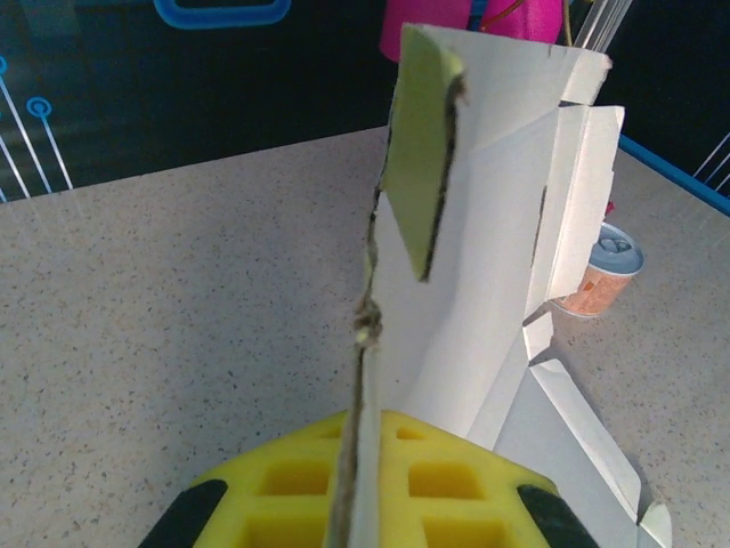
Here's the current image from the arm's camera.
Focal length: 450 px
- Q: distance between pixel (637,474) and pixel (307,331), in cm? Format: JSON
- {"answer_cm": 26.7}
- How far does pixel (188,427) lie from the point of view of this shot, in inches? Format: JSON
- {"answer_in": 11.9}
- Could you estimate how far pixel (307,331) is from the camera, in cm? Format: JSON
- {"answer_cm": 37.0}
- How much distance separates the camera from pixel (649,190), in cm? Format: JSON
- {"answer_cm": 61.9}
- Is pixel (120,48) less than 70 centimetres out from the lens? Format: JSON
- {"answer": true}
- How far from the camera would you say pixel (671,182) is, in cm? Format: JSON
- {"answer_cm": 67.6}
